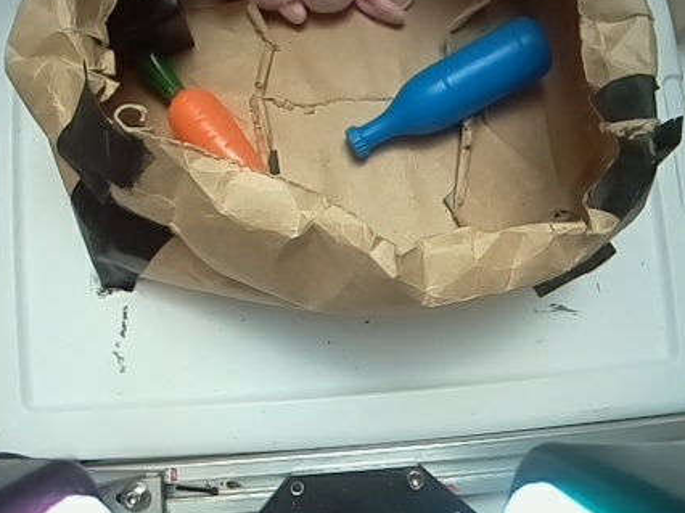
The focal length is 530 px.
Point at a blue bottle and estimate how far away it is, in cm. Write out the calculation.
Position in the image: (454, 87)
Edges: (350, 149), (546, 38)
Span in pixels = √((546 − 350)² + (149 − 38)²) = 225 px
True span ≈ 10.9 cm
Depth = focal length × true span / span in pixels = 530 × 10.9 / 225 = 25.7 cm
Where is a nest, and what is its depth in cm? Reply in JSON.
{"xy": [333, 242], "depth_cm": 17.0}
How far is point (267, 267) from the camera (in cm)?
19.2
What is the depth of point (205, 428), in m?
0.277
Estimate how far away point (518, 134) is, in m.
0.279
